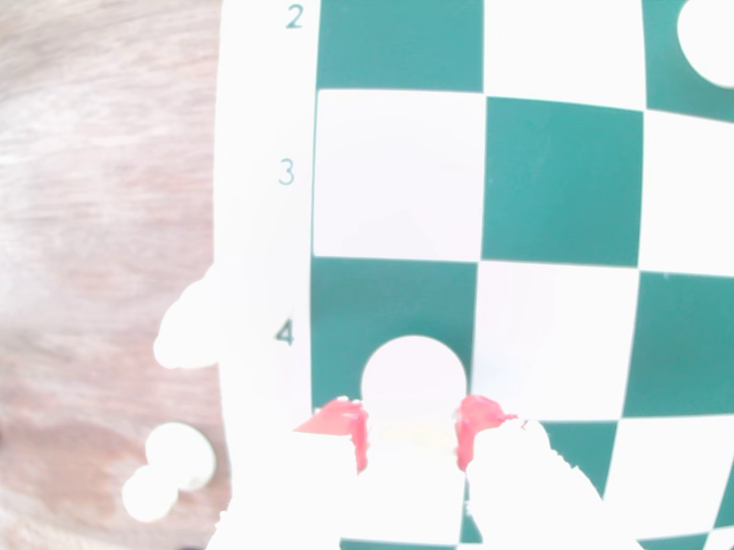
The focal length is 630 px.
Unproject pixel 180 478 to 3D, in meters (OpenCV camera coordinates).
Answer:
(-0.048, 0.051, 0.145)

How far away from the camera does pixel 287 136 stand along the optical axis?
0.14m

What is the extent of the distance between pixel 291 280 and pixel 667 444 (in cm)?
10.3

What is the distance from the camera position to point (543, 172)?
0.13 m

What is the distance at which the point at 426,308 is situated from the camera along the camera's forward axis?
141 mm

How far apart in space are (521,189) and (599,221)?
0.02 metres

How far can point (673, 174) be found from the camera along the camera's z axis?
5.07 inches

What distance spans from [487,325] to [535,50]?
0.06 meters

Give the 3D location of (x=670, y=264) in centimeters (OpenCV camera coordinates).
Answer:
(7.0, -0.3, 13.2)

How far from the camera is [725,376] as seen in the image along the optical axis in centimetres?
13.5

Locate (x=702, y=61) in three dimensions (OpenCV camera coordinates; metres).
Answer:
(0.077, -0.051, 0.119)

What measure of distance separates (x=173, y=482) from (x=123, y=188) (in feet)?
0.24

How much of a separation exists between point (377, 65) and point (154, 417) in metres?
0.11

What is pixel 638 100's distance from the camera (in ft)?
0.42

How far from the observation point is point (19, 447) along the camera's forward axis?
166 mm

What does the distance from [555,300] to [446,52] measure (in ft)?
0.20

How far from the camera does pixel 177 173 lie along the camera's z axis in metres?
0.14

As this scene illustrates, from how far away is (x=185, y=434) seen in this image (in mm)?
152

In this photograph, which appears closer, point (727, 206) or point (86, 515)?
point (727, 206)

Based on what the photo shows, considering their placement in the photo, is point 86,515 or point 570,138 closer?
point 570,138
